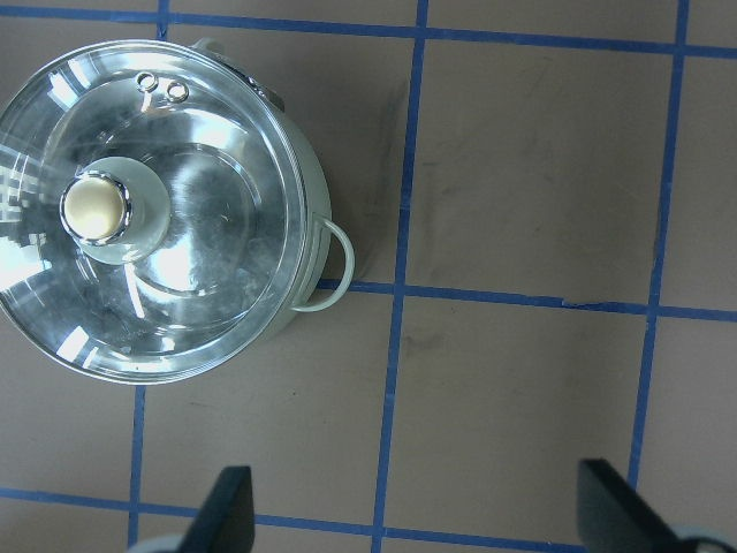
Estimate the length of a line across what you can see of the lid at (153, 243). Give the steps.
True size ≈ 23.9 cm
Endpoints: (153, 42), (153, 383)
Apparent size = 383 − 42 = 341 px
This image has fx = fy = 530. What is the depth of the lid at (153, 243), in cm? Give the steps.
Distance from the camera = focal length × true size / apparent size = 530 × 23.9 / 341 = 37.1 cm
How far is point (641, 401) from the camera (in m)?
0.505
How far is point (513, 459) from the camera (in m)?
0.513
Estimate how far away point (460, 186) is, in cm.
49.9
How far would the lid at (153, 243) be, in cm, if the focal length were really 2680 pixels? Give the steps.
Distance from the camera = focal length × true size / apparent size = 2680 × 23.9 / 341 = 187.8 cm
